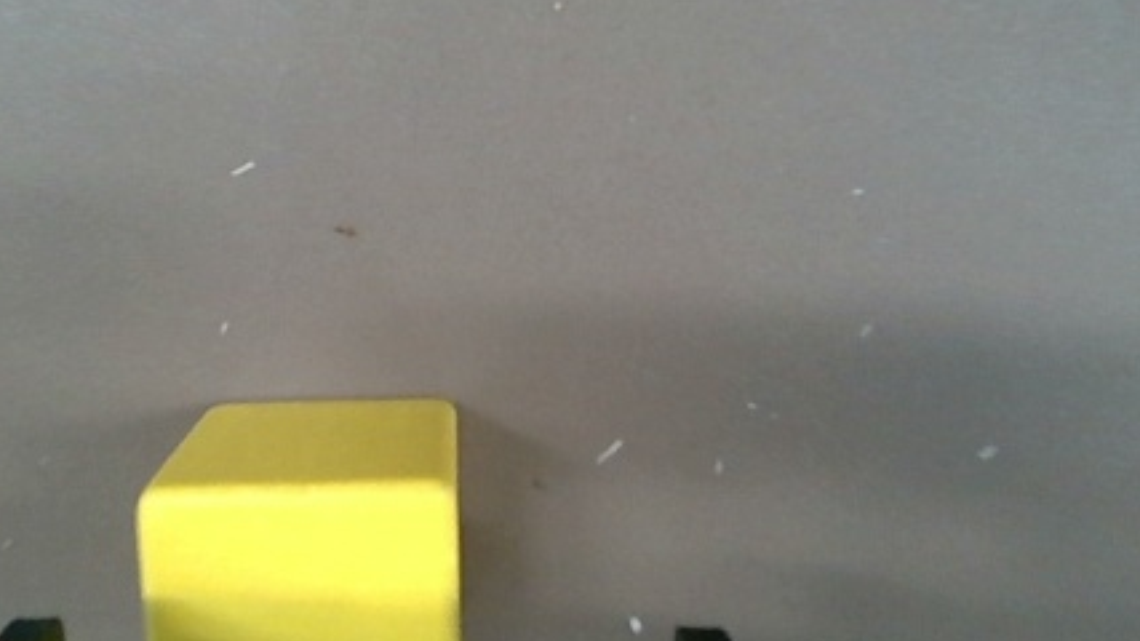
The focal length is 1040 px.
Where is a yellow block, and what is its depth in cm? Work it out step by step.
Pixel: (303, 586)
Endpoints: (141, 591), (461, 583)
Size in pixels = √((461 − 141)² + (591 − 583)²) = 320 px
True size ≈ 4.9 cm
Depth = focal length × true size ÷ size in pixels = 1040 × 4.9 ÷ 320 = 15.9 cm
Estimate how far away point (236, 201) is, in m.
0.20
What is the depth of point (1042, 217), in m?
0.19
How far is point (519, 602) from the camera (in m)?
0.21
